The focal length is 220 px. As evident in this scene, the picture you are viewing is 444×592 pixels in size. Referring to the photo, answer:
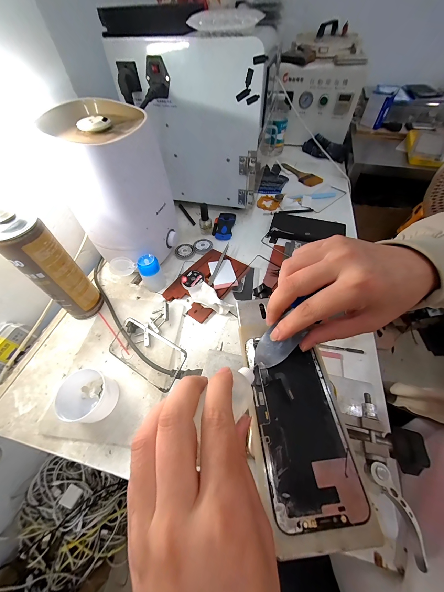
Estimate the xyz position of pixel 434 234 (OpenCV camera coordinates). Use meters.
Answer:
(0.220, -0.064, 0.223)

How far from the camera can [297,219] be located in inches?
21.95

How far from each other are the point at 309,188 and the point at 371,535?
0.76m

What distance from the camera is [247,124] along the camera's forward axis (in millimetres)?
434

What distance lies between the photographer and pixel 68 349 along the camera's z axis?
399mm

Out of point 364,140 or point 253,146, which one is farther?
point 364,140

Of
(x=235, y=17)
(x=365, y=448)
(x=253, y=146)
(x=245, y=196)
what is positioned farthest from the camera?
(x=245, y=196)

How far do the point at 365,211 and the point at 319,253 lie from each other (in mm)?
726

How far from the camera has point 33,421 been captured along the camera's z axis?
13.14 inches

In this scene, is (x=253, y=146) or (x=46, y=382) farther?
(x=253, y=146)

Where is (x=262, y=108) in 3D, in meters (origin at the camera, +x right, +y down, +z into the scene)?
(0.079, -0.369, 0.422)

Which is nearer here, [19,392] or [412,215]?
[19,392]

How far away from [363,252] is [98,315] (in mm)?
442

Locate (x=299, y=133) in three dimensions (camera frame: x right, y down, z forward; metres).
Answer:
(0.299, -0.627, 0.825)

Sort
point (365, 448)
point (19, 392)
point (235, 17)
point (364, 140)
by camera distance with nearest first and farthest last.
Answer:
1. point (365, 448)
2. point (235, 17)
3. point (19, 392)
4. point (364, 140)

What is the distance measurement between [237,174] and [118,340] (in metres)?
0.45

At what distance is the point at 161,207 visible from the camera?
16.82 inches

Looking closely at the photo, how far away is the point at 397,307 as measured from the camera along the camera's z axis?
178 mm

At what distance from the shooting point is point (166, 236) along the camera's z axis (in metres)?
0.47

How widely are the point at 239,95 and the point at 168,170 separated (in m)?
0.24

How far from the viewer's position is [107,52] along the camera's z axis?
1.314 ft

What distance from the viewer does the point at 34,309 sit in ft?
1.37

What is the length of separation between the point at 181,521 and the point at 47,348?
1.371 ft
